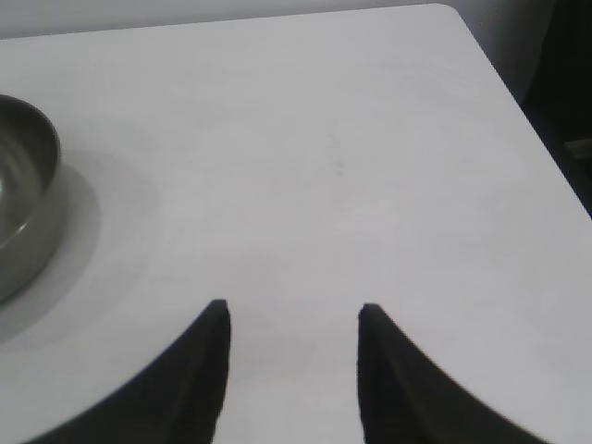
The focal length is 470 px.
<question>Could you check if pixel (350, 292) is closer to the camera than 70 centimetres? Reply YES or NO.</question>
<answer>YES</answer>
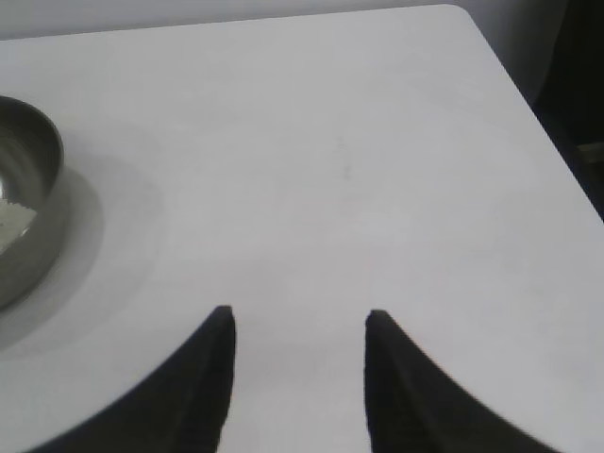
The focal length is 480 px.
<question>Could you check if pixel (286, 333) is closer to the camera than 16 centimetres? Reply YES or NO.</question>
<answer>NO</answer>
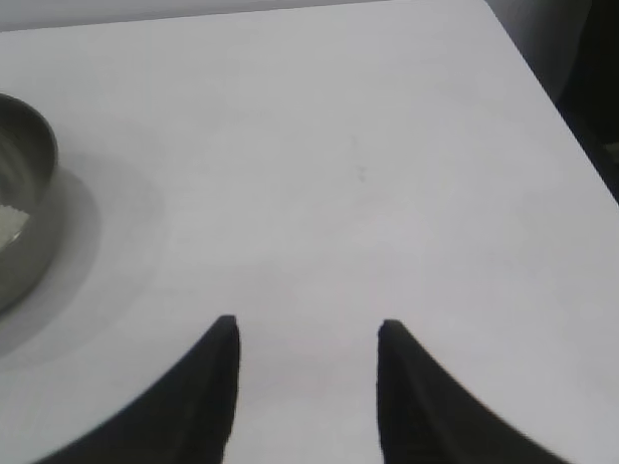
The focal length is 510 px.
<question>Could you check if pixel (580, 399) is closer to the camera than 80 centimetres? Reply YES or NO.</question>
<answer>YES</answer>
